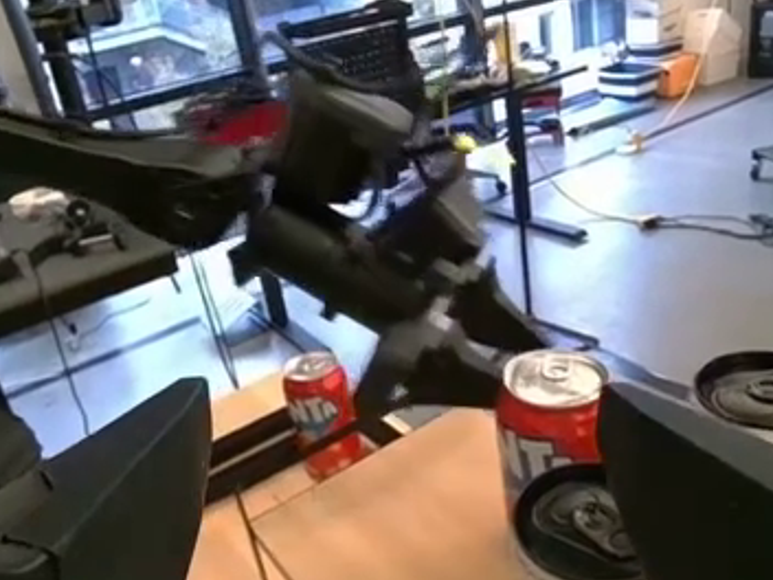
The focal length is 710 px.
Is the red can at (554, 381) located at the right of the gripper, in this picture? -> yes
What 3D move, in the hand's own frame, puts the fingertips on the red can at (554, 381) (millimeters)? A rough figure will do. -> 90 to the right / 118 down / 226 forward
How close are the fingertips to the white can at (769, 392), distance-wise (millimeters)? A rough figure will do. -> 222
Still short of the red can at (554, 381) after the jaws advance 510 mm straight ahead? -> no
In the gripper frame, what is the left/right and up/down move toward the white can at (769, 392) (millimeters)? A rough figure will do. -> 149 to the right / 79 down
